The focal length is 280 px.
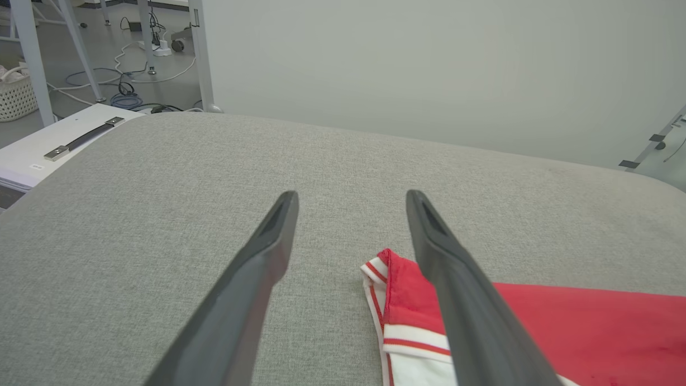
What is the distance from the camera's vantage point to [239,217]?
264 mm

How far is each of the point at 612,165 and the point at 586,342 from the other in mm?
811

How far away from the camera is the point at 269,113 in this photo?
2.222 ft

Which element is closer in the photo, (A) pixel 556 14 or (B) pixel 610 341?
(B) pixel 610 341

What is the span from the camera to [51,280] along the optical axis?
0.20 metres

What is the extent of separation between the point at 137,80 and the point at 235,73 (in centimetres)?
104.0

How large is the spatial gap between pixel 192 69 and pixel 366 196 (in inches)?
62.32

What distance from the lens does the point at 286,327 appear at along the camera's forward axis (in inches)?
7.88

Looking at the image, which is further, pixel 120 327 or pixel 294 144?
pixel 294 144

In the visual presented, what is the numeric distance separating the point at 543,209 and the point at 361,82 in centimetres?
44.4

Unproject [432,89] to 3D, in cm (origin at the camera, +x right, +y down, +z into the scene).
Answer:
(20.9, -24.2, 62.6)

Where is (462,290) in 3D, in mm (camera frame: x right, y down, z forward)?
(29, 24, 68)

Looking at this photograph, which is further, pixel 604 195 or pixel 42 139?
pixel 42 139

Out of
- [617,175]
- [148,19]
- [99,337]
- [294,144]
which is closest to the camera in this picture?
[99,337]

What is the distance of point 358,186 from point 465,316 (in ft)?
0.86

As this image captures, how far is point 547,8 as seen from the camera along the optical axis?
509 millimetres

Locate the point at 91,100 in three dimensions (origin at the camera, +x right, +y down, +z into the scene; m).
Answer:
(-1.032, -0.379, 1.052)

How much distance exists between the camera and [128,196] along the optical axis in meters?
0.27

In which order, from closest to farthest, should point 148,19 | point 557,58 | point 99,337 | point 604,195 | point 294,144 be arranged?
point 99,337 → point 294,144 → point 604,195 → point 557,58 → point 148,19

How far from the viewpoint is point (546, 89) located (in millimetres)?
617

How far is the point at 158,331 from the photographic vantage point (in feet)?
0.61

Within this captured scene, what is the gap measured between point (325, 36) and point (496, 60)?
0.38 m

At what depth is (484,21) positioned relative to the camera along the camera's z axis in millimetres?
529
